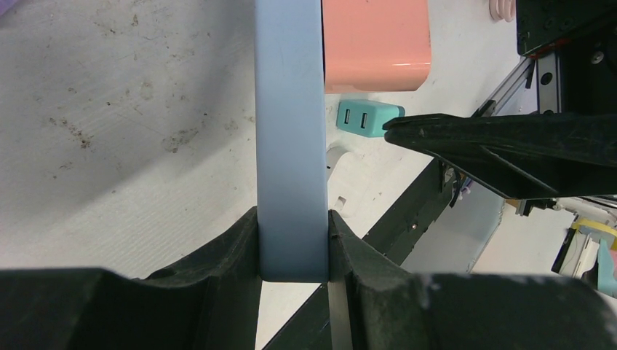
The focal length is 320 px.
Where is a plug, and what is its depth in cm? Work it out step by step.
Location: (363, 117)
Edges: (367, 137), (373, 101)
Apparent span = sqrt((373 - 367)^2 + (137 - 101)^2) = 36 px
Physical span: about 2.8 cm
Distance = focal length * physical span / apparent span = 320 * 2.8 / 36 = 24.9 cm
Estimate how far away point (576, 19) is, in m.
0.146
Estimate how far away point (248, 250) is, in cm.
10.6
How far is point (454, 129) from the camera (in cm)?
12.7
